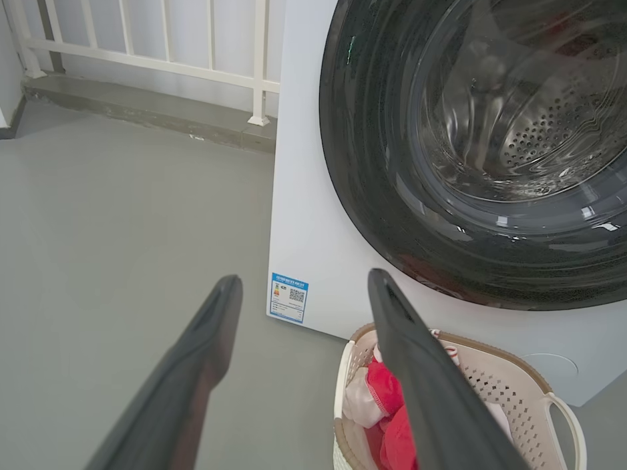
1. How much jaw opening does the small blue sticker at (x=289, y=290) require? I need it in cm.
about 5 centimeters
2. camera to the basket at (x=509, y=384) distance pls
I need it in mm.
about 439 millimeters
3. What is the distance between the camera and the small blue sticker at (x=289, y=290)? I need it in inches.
about 20 inches
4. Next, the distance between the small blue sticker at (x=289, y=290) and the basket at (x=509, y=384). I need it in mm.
about 330 millimeters
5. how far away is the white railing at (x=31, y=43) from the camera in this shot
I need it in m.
about 1.13 meters
